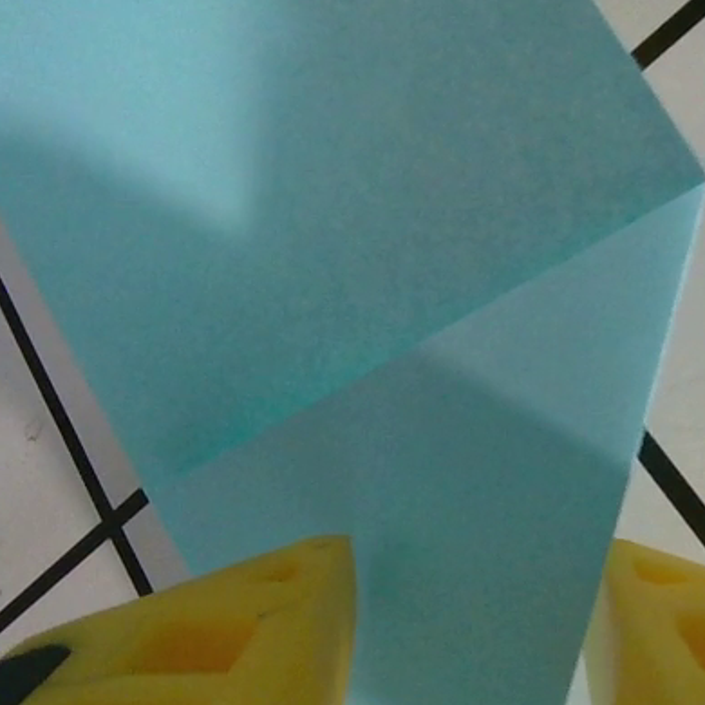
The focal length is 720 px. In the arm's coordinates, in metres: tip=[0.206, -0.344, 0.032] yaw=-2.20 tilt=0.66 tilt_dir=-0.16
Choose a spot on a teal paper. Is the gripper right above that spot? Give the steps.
Teal paper: pixel (286, 125)
Spot straight below the gripper: (484, 558)
Error right in the picture: about -0.026 m
Error up in the picture: about 0.064 m
Picture right, in the arm's axes = (cos(yaw), sin(yaw)) = (cos(-2.20), sin(-2.20)) = (-0.589, -0.808)
Picture up, in the arm's axes = (-sin(yaw), cos(yaw)) = (0.808, -0.589)
Move = error right * picture right + error up * picture up = -0.026 * (-0.589, -0.808) + 0.064 * (0.808, -0.589) = (0.067, -0.017) m
New position = tip + move = (0.206, -0.344) + (0.067, -0.017) = (0.273, -0.361) m
Length of the move = sqrt(0.067^2 + (-0.017)^2) = 0.069 m
Lined up (within 0.02 m)? 0.069 >= 0.02, so no
